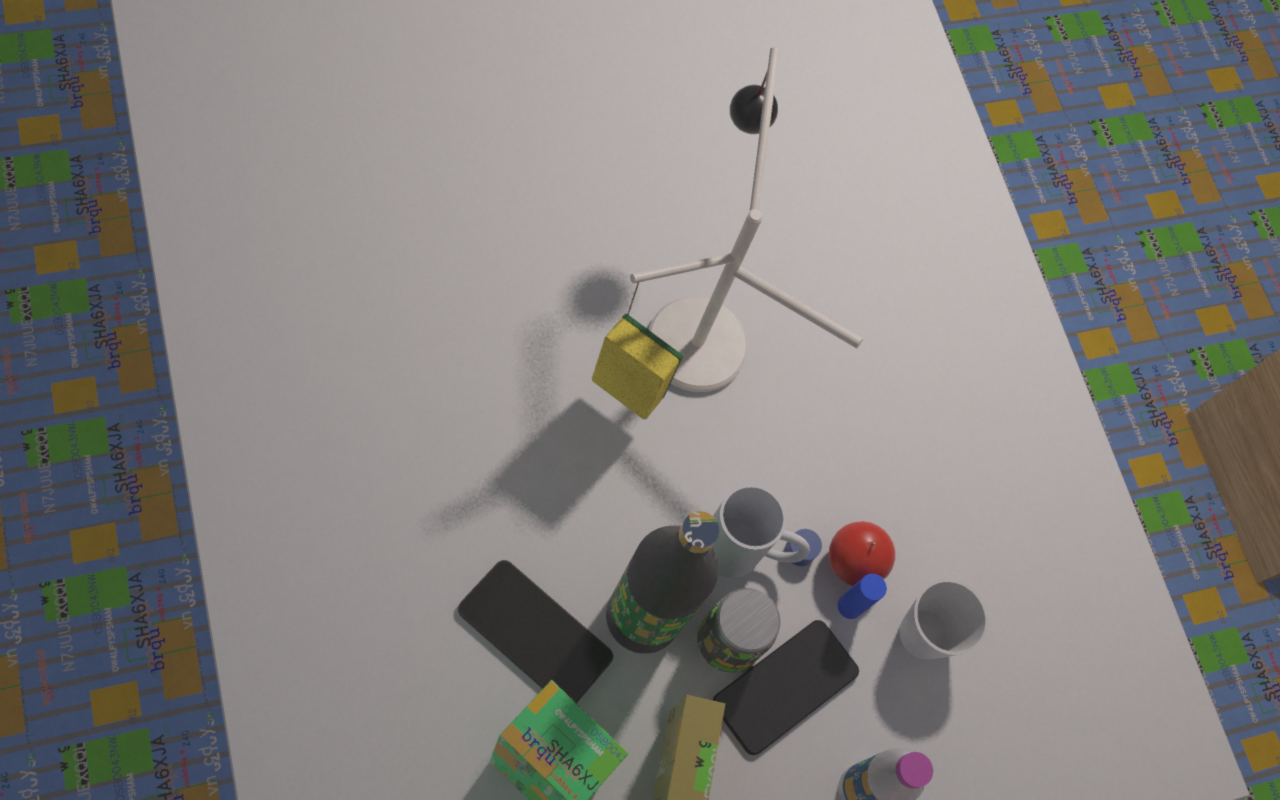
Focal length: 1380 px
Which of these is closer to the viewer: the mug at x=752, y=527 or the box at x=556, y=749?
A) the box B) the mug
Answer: A
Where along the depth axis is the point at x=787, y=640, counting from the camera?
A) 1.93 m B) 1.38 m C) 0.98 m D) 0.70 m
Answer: B
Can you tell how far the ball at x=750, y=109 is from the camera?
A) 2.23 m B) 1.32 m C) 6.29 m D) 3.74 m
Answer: B
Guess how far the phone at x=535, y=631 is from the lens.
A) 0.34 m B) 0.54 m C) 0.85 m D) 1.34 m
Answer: D
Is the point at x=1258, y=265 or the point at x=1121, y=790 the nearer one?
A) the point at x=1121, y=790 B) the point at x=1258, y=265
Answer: A
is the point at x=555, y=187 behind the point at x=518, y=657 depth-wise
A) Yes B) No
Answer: A
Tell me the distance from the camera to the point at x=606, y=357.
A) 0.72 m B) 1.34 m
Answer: B
